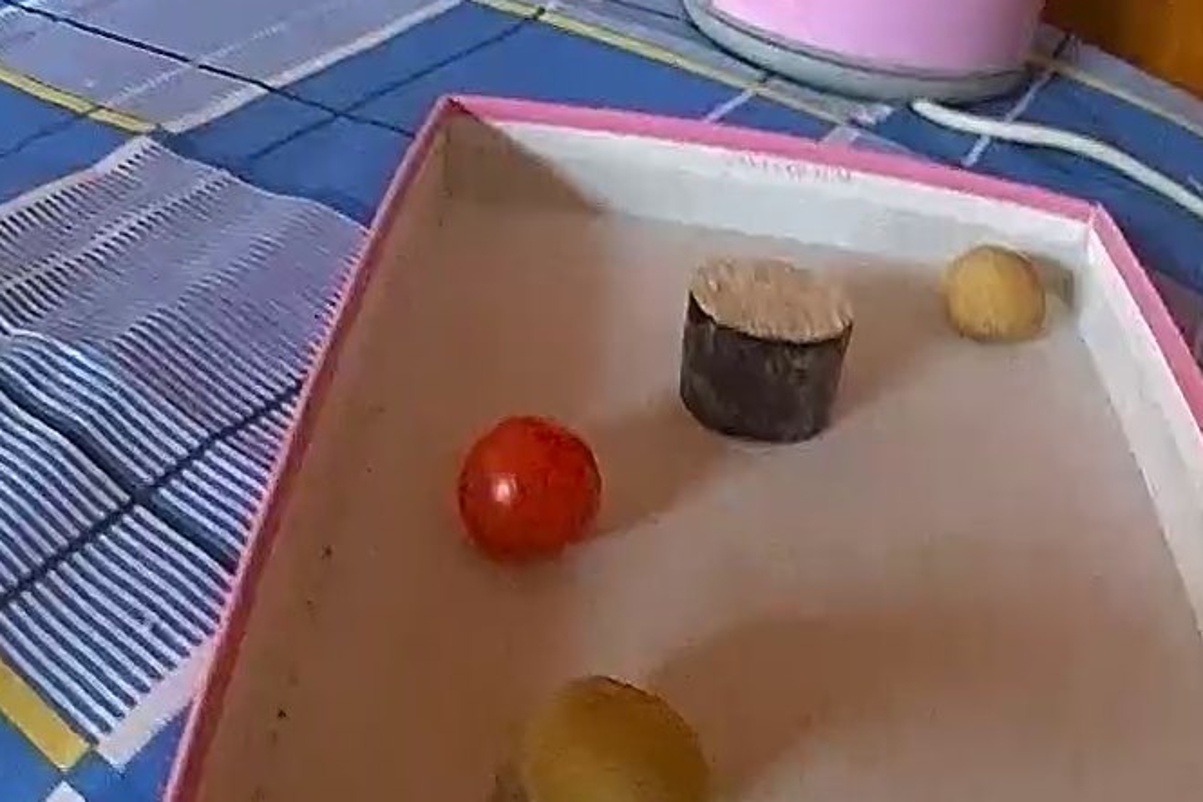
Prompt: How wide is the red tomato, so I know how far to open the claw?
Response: 1.0 inches.

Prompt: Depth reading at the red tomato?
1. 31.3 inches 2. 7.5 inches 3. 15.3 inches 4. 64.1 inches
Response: 2

